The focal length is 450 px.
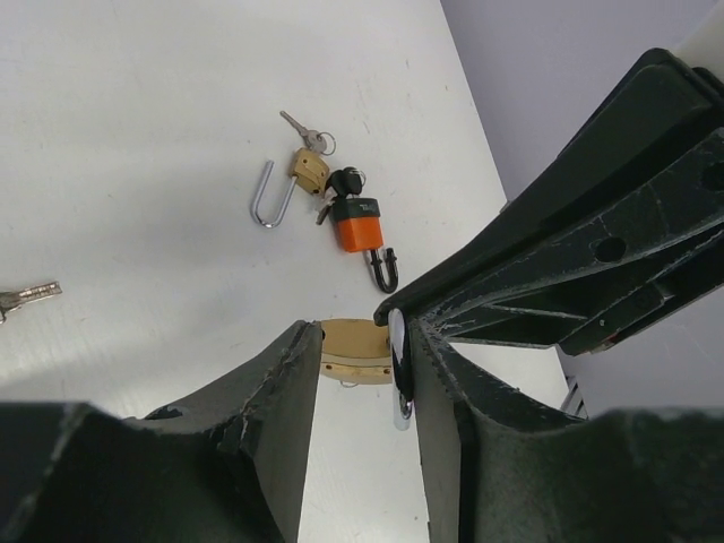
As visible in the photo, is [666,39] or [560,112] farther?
[560,112]

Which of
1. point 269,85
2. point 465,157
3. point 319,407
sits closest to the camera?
point 319,407

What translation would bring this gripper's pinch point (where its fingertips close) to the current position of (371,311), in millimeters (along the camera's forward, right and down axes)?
(227, 8, 12)

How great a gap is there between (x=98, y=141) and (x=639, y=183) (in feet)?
0.85

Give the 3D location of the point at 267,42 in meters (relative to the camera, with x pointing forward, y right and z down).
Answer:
(0.357, -0.077, -0.189)

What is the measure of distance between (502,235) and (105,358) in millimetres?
197

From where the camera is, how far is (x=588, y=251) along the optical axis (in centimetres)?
14.1

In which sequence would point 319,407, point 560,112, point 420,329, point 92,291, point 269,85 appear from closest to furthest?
point 420,329 < point 92,291 < point 319,407 < point 269,85 < point 560,112

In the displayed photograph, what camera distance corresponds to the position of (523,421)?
0.221 feet

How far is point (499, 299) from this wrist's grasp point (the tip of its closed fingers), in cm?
5.0

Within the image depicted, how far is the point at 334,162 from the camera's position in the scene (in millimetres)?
385

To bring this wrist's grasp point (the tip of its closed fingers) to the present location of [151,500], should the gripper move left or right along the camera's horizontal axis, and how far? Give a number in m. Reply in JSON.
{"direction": "left", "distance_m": 0.021}

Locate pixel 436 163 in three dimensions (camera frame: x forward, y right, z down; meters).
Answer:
(0.522, 0.087, -0.132)

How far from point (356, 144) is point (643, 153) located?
1.009ft

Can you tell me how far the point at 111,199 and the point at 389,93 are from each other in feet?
1.09

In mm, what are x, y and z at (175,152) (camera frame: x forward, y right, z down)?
(275, -116, -77)

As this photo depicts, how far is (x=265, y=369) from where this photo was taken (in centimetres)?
9.8

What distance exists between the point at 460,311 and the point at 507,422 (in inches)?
3.55

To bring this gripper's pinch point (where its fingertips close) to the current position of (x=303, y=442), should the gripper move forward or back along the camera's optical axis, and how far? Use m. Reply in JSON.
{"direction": "back", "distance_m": 0.032}

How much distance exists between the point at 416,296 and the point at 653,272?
0.08 m

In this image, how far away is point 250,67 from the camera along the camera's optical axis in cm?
33.7

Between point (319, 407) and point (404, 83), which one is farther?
point (404, 83)

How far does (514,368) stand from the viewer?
0.55 meters

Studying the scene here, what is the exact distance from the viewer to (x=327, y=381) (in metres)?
0.32

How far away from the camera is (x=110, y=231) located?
236mm

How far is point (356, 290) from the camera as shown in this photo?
0.37m
